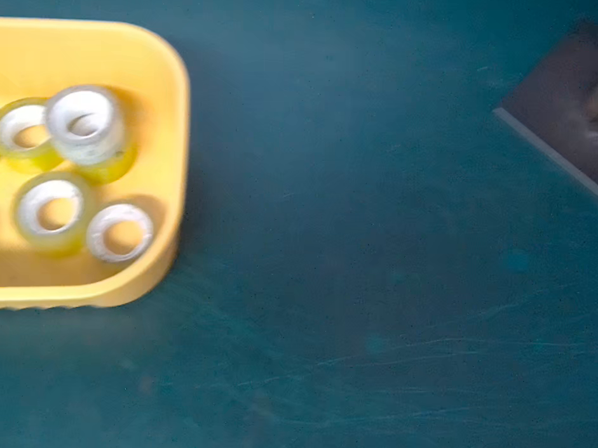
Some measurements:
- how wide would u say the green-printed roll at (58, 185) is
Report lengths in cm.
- About 4.9 cm.
